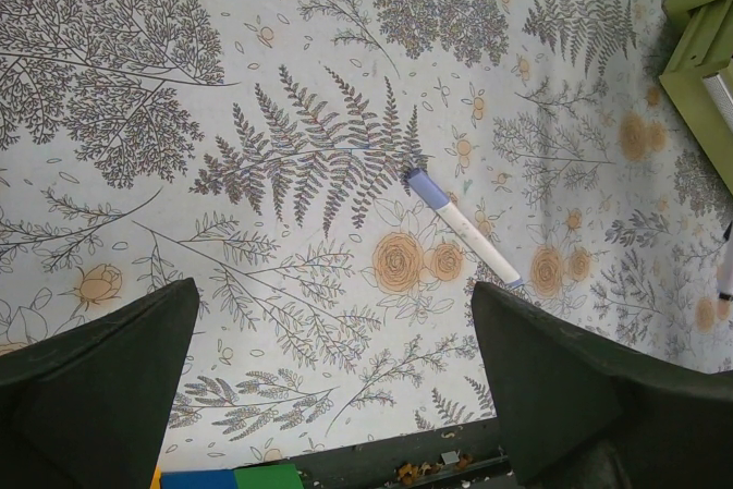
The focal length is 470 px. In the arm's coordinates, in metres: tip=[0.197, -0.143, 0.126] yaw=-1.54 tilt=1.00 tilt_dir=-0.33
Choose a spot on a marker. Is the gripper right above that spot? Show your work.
Marker: pixel (423, 184)
Where the gripper would land: (229, 273)
Error right in the image ≈ 0.125 m
Error up in the image ≈ 0.055 m
Image right, in the arm's axes = (cos(yaw), sin(yaw)) = (cos(-1.54), sin(-1.54)) = (0.031, -1.000)
Image up, in the arm's axes = (-sin(yaw), cos(yaw)) = (1.000, 0.031)
Move = error right × image right + error up × image up = 0.125 × (0.031, -1.000) + 0.055 × (1.000, 0.031) = (0.059, -0.123) m
Goal = tip + move = (0.197, -0.143) + (0.059, -0.123) = (0.256, -0.266) m
Length of the move = √(0.059² + (-0.123)²) = 0.136 m
Lined up (within 0.02 m)? 0.136 ≥ 0.02, so no
